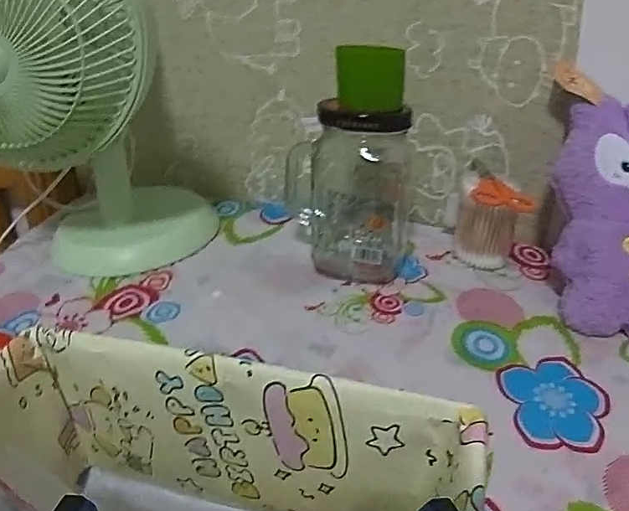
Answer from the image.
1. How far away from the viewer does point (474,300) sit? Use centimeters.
40.7 cm or so.
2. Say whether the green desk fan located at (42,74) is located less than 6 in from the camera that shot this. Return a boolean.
false
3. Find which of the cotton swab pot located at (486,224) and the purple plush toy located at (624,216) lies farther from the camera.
The cotton swab pot, by depth.
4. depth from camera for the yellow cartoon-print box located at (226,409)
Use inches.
7.5 in or so.
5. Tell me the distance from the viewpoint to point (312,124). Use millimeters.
Estimated at 521 mm.
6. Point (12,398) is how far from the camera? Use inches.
The depth is 7.3 in.
